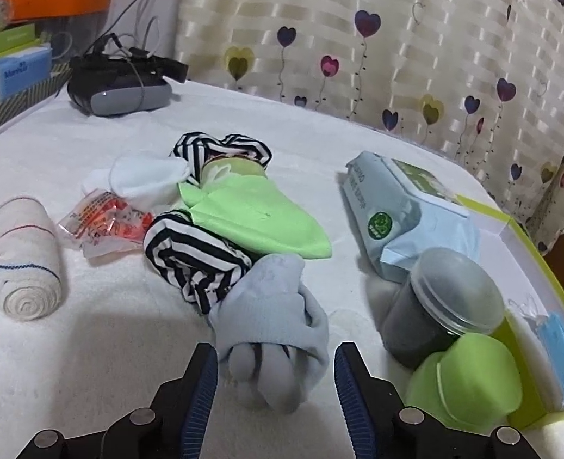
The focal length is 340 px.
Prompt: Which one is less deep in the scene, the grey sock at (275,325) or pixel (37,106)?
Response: the grey sock at (275,325)

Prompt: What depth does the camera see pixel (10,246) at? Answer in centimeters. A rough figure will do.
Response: 14 cm

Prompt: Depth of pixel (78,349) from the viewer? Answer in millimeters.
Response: 148 mm

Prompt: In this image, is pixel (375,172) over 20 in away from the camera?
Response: no

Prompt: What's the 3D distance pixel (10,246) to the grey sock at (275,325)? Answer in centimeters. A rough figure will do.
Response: 15 cm

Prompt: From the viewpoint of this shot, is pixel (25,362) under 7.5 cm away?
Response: no

